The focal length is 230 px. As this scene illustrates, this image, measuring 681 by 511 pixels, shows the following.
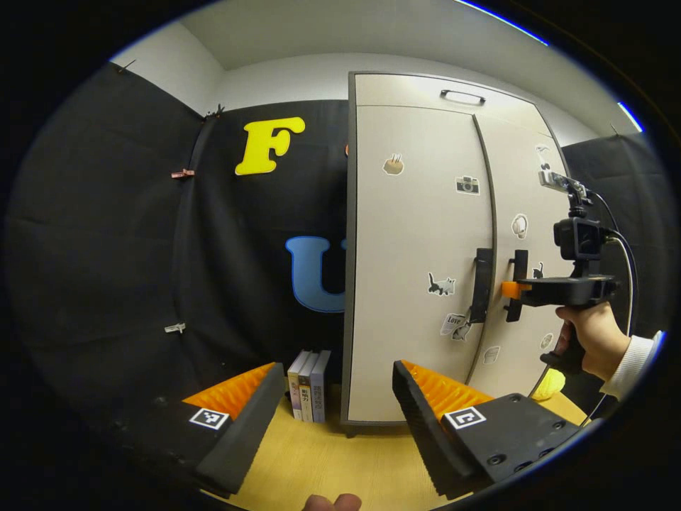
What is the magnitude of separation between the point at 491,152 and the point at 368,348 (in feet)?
1.695

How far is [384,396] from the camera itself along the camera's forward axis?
0.400 meters

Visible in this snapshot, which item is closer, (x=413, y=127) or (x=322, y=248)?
(x=413, y=127)

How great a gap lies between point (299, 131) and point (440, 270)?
813 mm

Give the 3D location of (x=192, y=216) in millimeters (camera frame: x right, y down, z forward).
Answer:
(-594, -182, 762)

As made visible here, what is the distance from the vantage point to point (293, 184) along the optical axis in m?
0.801

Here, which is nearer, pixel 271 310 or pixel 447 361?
pixel 447 361

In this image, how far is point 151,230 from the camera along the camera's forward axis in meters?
0.588

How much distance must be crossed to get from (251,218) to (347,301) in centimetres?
60.1

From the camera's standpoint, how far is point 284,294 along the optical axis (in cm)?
82.8

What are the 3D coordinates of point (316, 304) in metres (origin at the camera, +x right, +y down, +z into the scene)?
(-0.088, 0.205, 0.823)

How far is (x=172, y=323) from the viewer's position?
67.9 centimetres

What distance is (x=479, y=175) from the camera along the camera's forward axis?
0.353m

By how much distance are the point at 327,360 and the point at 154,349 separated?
64.6cm

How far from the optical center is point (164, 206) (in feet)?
2.095

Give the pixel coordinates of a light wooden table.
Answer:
(325, 461)

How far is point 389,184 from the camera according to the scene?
1.244 ft

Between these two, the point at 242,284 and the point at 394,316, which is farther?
the point at 242,284
